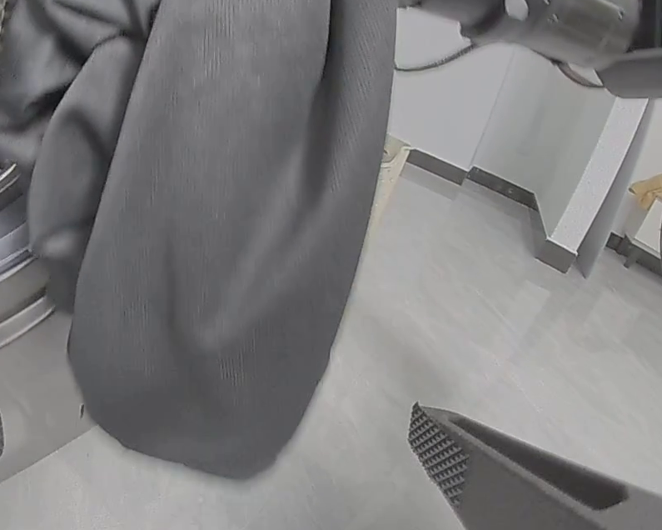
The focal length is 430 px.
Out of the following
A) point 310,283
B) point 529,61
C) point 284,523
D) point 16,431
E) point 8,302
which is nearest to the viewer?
point 310,283

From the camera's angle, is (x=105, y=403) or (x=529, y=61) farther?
(x=529, y=61)

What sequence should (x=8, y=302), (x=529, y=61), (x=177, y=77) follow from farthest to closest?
(x=529, y=61), (x=8, y=302), (x=177, y=77)

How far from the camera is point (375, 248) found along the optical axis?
1.313 metres

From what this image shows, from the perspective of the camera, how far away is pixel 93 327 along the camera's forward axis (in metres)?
0.172

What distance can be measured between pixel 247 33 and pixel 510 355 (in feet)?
3.554

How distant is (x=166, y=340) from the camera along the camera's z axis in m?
0.179

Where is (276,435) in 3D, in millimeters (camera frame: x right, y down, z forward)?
(-23, 84, 211)

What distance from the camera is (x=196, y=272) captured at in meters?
0.168

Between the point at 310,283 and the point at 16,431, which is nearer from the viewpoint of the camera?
the point at 310,283

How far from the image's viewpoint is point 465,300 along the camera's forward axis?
4.056 feet

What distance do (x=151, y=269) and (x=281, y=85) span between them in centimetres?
9.0

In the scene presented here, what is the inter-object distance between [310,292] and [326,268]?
0.040 feet

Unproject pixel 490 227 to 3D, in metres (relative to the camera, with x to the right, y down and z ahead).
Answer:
(0.714, -0.150, 1.968)

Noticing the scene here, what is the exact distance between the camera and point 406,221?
5.375 ft

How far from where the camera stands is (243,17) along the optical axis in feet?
0.457

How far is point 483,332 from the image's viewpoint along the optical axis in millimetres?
1124

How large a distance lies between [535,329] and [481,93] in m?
1.595

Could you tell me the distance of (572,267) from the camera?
1.901 m

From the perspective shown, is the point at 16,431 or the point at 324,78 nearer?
the point at 324,78

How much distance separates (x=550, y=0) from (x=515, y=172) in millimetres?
2674

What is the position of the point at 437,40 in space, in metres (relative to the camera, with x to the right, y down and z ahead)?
(0.668, -1.241, 2.329)

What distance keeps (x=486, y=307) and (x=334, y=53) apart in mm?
1188
